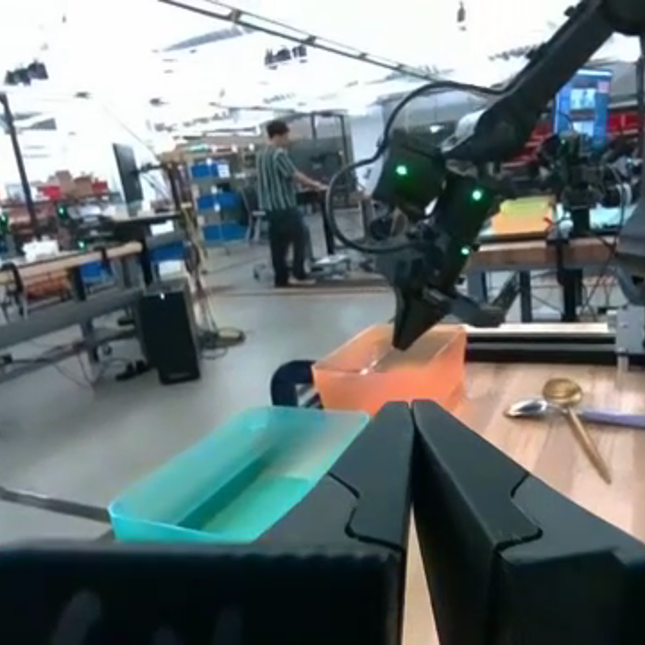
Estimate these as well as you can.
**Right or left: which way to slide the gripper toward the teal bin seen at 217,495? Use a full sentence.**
Compared with the jaws, the teal bin seen at 217,495 is off to the left.

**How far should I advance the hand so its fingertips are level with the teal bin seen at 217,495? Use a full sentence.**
The axial distance from the jaws to the teal bin seen at 217,495 is 31.2 cm.

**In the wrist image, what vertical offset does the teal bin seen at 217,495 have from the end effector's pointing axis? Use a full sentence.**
In the eye-in-hand camera, the up/down gap between the gripper's aim and the teal bin seen at 217,495 is 24.2 cm down.

